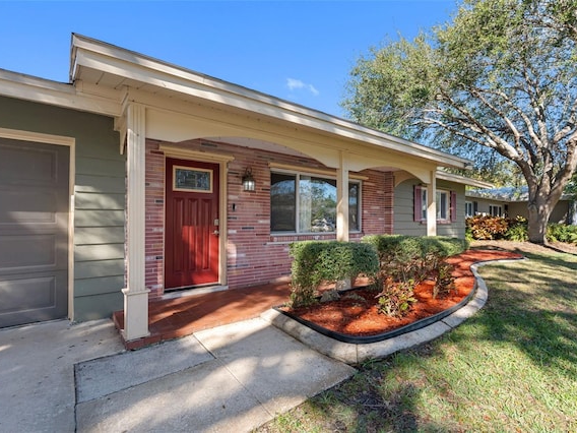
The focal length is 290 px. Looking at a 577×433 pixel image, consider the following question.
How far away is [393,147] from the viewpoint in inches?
200

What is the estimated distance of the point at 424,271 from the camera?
172 inches

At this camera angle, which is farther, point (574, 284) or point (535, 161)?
point (535, 161)

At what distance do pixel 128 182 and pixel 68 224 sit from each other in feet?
4.90

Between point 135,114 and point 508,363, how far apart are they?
167 inches

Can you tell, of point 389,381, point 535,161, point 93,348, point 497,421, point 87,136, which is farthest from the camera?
point 535,161

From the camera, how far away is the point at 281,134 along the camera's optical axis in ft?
13.2

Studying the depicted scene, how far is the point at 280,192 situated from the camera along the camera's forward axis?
225 inches

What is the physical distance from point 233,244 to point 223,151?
61.1 inches

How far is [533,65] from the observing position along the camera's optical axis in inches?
361

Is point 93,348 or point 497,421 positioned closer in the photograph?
point 497,421

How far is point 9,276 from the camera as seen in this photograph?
3.40 metres

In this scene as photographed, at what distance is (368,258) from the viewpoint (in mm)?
3886

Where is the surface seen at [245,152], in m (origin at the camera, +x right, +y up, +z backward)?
(-0.75, 1.11, -5.10)

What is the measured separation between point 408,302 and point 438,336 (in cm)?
56

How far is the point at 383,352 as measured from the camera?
268cm

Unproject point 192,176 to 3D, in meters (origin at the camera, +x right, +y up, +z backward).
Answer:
(-1.53, 0.65, -4.70)

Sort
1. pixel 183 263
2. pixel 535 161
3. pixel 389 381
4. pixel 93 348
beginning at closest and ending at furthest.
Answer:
pixel 389 381 → pixel 93 348 → pixel 183 263 → pixel 535 161

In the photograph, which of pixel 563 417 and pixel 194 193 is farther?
pixel 194 193

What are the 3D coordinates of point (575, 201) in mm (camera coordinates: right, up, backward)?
(14975, 780, -14839)

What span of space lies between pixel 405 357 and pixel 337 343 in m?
0.62

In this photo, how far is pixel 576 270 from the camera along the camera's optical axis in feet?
20.7

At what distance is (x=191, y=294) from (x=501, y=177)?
20.7m
